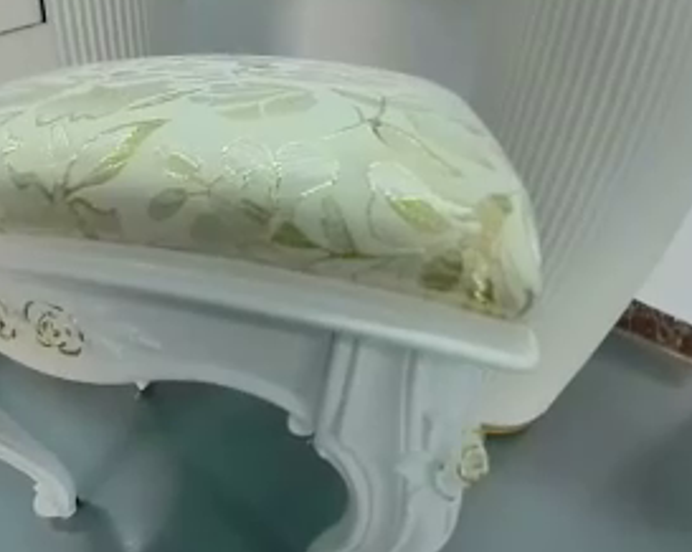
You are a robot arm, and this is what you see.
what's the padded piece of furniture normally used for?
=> It's used for sitting on.
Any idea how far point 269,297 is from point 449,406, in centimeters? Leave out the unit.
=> 6.6
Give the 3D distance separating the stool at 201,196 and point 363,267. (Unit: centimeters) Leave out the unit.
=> 4.1
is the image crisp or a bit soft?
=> a bit soft and blurry
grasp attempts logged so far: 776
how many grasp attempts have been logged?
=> 776 grasp attempts
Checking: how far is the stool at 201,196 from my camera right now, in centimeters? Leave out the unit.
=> 8.8
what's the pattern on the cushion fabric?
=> leaves and flowers
